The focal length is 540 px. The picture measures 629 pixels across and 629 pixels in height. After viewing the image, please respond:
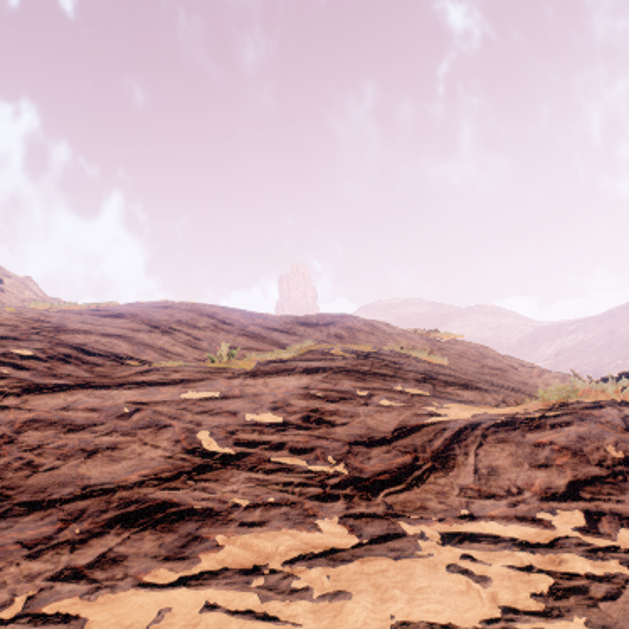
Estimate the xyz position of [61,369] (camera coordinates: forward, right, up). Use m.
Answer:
(7.99, -3.81, -0.83)

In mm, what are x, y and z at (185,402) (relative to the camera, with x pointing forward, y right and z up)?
(6562, -1586, -1091)

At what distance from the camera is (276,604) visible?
2824 millimetres

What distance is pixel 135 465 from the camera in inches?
198

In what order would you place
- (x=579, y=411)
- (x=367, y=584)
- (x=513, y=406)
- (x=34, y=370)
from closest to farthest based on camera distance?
(x=367, y=584), (x=579, y=411), (x=513, y=406), (x=34, y=370)

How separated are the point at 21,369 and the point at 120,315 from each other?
187 inches

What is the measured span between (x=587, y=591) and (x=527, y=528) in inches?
34.5

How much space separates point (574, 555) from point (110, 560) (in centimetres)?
289

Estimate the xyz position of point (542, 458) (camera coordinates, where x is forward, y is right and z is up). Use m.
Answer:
(4.67, 1.94, -1.24)

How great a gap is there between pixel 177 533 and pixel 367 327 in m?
12.9

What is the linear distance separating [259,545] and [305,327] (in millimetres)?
11743

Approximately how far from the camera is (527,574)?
10.1 ft

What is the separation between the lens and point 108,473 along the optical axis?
16.0ft

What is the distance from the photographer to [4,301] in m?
28.7

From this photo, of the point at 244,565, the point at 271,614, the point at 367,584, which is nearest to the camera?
the point at 271,614

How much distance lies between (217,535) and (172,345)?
25.8ft

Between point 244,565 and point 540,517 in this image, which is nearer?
point 244,565

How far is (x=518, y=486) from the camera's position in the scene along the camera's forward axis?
4.40 metres

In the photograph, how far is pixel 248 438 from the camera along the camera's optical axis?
5.61m

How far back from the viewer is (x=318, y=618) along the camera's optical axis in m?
2.71

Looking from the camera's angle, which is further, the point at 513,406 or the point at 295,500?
the point at 513,406

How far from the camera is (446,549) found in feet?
11.3

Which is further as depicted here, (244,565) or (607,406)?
(607,406)
